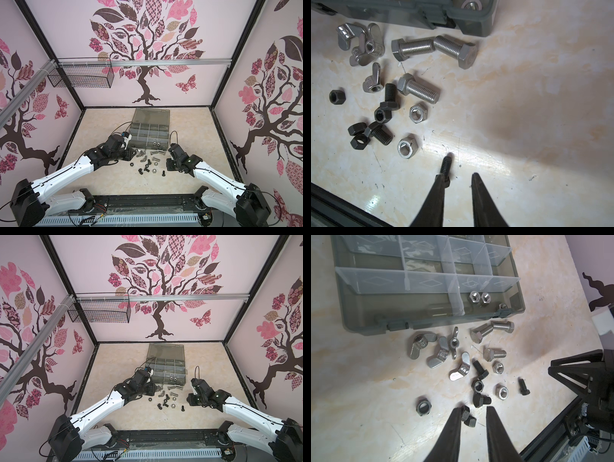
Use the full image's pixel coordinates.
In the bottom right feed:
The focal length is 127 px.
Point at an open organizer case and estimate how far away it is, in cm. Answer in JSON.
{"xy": [353, 313], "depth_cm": 17.0}
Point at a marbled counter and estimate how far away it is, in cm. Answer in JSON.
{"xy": [348, 382], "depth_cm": 17.3}
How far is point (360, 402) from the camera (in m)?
0.175
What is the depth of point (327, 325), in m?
0.173
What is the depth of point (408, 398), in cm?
19.9
